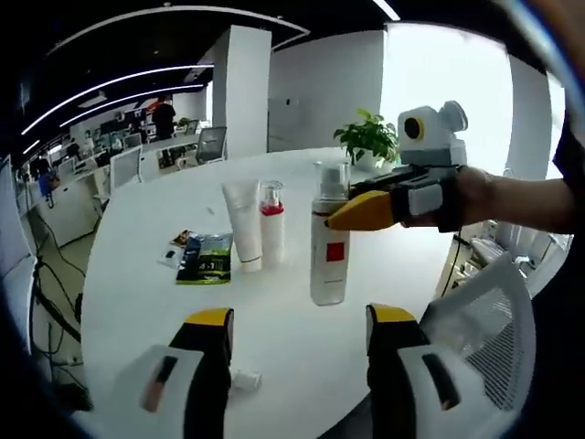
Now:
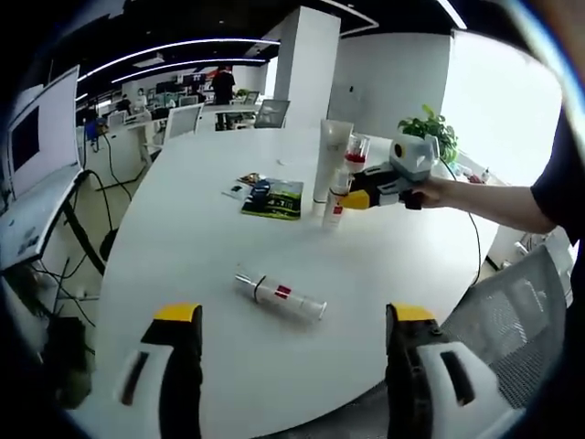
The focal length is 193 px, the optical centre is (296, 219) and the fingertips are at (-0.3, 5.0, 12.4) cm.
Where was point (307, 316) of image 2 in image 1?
[246, 386]
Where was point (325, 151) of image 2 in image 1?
[235, 214]
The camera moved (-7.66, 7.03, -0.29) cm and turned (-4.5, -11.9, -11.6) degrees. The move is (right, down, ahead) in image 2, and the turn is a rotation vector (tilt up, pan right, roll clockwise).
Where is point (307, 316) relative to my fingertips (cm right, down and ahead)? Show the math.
Match in image 1: (246, 386)
Lens distortion: too large to triangulate
Estimated depth ~ 20.0 cm
Right of the camera ~ 1.3 cm
Down from the camera ~ 11.1 cm
From the fingertips = (right, down, depth) - fingertips = (1.3, 11.1, 20.0) - (-0.3, 5.0, 12.4) = (1.6, 6.1, 7.6) cm
Would the fingertips close on that exact spot? no
